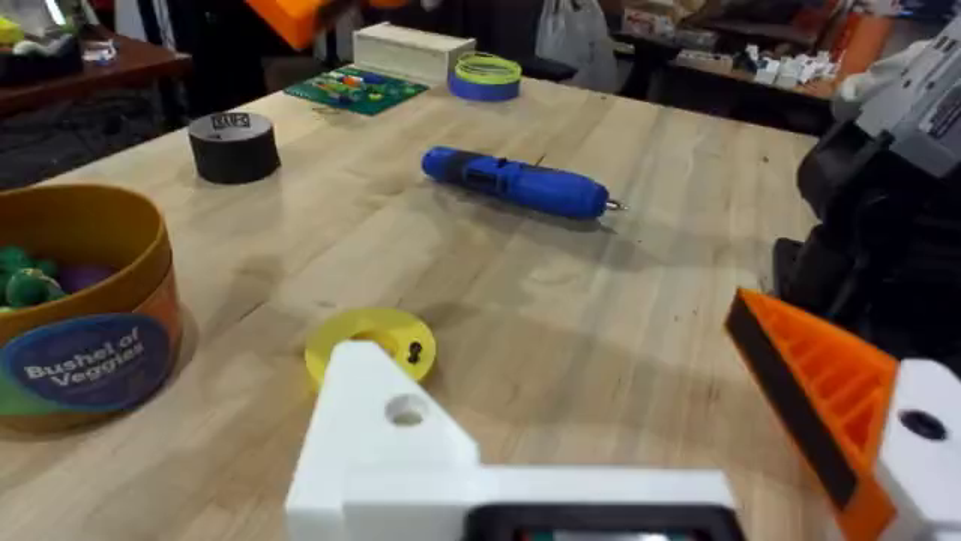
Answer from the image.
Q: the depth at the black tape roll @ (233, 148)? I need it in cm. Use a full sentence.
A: Measured from the camera, the black tape roll @ (233, 148) is 56.1 cm away.
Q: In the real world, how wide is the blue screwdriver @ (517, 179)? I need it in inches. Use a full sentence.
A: The breadth of the blue screwdriver @ (517, 179) is about 1.6 in.
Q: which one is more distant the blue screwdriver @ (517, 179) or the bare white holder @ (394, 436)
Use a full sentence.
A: Of the blue screwdriver @ (517, 179) and the bare white holder @ (394, 436), the one farther from the camera is the blue screwdriver.
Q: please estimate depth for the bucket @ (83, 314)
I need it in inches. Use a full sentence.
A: The bucket @ (83, 314) is at a depth of 10.9 in.
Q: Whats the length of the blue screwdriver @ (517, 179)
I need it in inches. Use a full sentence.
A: A ruler laid along the blue screwdriver @ (517, 179) would read about 8.3 in.
